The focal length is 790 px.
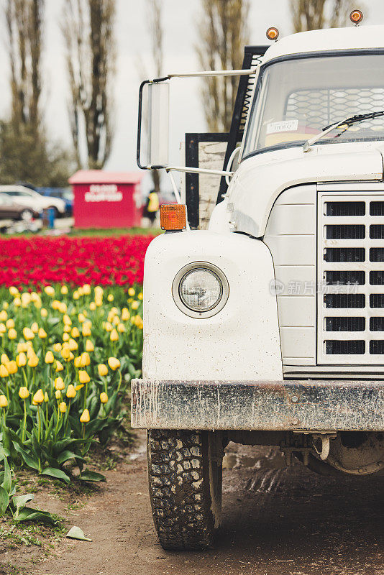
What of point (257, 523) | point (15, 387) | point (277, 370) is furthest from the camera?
point (15, 387)

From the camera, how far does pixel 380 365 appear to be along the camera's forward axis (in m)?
3.25

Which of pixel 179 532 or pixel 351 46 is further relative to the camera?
pixel 351 46

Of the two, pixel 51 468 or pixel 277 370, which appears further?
pixel 51 468

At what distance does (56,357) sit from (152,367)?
2.78m

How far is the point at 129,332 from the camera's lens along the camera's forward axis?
6973 millimetres

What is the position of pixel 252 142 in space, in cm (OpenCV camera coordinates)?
(34, -81, 446)

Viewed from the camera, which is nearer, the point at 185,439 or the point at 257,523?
the point at 185,439

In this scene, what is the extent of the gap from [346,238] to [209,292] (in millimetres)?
605

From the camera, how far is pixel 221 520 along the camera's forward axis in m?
4.29

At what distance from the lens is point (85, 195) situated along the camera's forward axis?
26328 mm

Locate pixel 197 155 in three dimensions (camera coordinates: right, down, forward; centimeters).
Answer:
(5, -116, 701)

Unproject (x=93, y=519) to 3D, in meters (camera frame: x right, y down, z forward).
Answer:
(-0.54, 1.26, 4.32)

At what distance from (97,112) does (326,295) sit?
34.2m

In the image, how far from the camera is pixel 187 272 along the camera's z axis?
3348 millimetres

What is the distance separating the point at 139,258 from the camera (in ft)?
38.0

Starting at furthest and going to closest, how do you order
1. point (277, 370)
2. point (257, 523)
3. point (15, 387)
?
point (15, 387) → point (257, 523) → point (277, 370)

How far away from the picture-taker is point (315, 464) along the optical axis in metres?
4.00

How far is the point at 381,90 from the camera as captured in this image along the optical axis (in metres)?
4.36

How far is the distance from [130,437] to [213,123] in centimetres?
2293

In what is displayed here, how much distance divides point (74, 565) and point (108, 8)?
111 feet

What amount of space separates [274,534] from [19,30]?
35882 mm

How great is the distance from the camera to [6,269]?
966 cm
